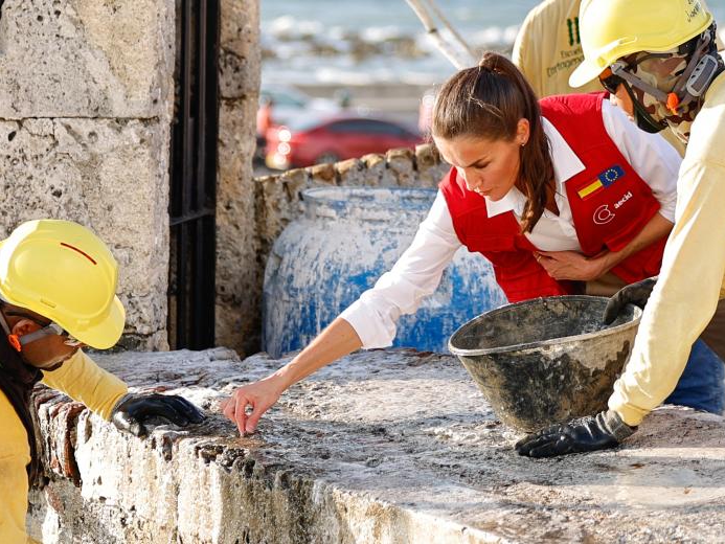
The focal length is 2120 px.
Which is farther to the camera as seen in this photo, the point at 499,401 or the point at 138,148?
the point at 138,148

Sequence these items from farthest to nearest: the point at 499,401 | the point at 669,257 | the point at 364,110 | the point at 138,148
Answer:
the point at 364,110, the point at 138,148, the point at 499,401, the point at 669,257

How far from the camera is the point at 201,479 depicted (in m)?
5.44

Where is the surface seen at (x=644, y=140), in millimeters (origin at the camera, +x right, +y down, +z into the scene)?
(764, -355, 5720)

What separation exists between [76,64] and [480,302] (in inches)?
70.1

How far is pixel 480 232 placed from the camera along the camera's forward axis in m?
5.78

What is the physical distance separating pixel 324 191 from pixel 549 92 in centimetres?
116

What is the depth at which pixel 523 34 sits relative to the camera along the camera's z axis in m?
8.02

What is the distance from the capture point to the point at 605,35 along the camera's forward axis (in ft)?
15.8

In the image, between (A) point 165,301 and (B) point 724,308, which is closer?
(B) point 724,308

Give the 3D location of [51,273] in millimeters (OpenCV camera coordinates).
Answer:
(-724, 4, 4934)

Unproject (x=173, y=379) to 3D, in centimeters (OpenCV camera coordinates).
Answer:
(-60, 34, 676)

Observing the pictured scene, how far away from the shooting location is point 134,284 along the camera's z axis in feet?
23.9

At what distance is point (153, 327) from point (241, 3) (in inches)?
76.1

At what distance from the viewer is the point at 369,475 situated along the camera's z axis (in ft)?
16.6

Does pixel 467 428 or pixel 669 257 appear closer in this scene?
pixel 669 257

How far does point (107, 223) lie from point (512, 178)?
2101 millimetres

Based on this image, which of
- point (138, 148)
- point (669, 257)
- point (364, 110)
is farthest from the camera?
point (364, 110)

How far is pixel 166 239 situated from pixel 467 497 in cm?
297

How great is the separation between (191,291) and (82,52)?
1.85m

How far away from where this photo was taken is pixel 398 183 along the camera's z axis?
9957mm

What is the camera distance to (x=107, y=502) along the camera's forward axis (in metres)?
6.06

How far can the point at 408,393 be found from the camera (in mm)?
6361
